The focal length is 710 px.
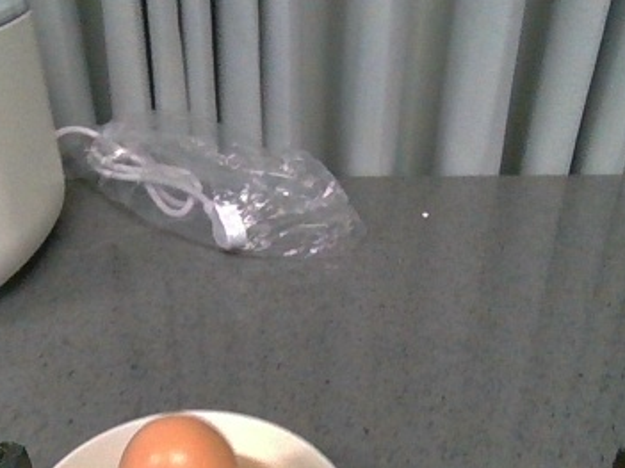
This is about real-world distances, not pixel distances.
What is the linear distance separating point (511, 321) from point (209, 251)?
0.218 metres

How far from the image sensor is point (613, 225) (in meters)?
0.581

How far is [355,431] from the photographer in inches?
13.73

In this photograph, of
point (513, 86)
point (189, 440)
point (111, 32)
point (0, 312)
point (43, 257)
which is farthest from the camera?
point (513, 86)

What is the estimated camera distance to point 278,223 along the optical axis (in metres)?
0.512

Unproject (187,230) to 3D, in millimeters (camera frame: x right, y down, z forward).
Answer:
(-96, -3, 542)

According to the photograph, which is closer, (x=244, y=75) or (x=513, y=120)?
(x=244, y=75)

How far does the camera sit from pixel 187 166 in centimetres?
54.9

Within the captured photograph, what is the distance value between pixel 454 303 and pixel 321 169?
142mm

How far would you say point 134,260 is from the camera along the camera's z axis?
19.98 inches

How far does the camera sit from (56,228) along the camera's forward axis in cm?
55.4

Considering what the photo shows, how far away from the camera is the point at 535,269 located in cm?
51.1

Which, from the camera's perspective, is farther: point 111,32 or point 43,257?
point 111,32

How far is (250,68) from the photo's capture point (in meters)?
0.615

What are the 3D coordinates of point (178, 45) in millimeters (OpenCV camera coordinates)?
(-113, -157, 604)

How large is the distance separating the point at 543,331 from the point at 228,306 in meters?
0.195

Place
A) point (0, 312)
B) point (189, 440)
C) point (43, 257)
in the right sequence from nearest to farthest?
point (189, 440) → point (0, 312) → point (43, 257)

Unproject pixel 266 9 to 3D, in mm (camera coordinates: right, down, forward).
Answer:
(-39, -182, 598)

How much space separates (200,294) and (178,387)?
3.98 inches

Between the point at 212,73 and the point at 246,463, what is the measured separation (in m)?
0.426

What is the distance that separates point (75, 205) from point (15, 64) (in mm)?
182

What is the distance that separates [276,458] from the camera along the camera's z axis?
10.81 inches

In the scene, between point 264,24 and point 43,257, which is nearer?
point 43,257
